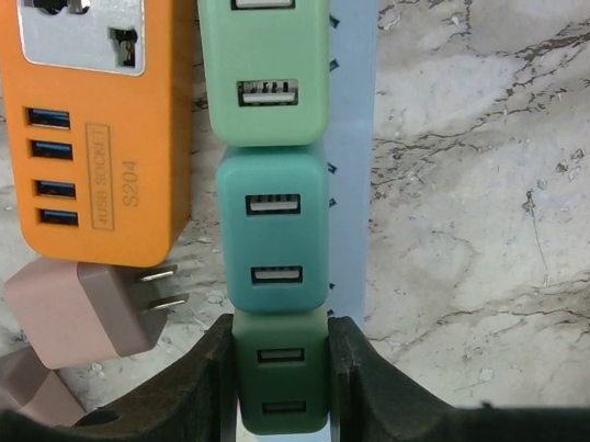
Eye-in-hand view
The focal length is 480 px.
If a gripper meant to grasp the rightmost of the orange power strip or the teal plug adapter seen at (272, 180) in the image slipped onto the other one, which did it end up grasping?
the orange power strip
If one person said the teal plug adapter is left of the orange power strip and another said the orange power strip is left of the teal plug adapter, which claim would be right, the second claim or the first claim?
the second claim
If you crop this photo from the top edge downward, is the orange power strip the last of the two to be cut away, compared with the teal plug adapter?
no
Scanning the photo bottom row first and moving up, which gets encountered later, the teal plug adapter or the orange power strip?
the orange power strip
